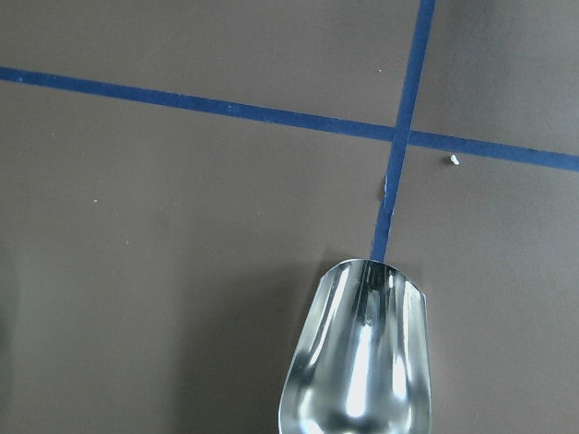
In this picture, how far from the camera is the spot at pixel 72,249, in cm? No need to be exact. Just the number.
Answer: 33
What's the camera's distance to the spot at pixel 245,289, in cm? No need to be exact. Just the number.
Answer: 32
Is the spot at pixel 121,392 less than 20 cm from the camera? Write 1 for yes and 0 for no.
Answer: 0
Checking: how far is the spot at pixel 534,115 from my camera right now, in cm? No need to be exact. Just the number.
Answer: 29
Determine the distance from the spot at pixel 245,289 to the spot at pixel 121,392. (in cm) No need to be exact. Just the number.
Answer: 13
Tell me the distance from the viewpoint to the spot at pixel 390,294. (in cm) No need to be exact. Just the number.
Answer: 29
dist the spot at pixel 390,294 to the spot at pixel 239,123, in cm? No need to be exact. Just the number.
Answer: 16
